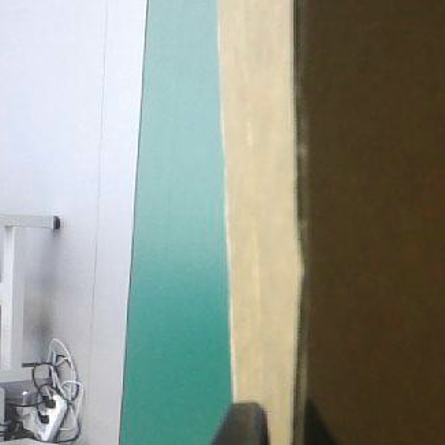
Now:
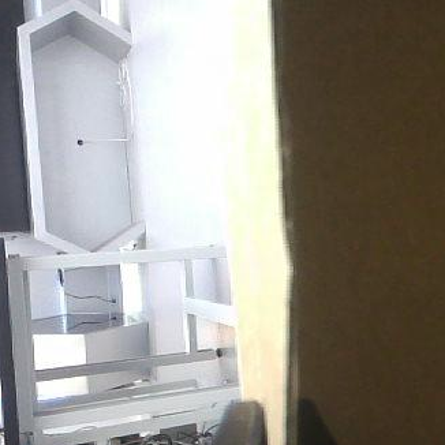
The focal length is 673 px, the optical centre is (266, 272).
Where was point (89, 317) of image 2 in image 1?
out of view
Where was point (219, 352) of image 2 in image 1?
out of view
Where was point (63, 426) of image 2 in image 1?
out of view
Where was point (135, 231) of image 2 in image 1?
out of view
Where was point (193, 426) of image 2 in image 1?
out of view
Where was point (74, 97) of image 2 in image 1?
out of view
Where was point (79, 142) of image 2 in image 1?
out of view
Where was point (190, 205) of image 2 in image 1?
out of view
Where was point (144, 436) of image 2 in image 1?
out of view
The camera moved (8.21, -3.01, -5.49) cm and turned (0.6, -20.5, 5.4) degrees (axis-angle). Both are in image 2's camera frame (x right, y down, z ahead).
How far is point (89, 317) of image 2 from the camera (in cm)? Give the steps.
In image 1: out of view, so can't triangulate
Estimated depth ~ 446.9 cm
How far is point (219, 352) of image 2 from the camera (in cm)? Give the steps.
In image 1: out of view, so can't triangulate
Estimated depth ~ 334.9 cm
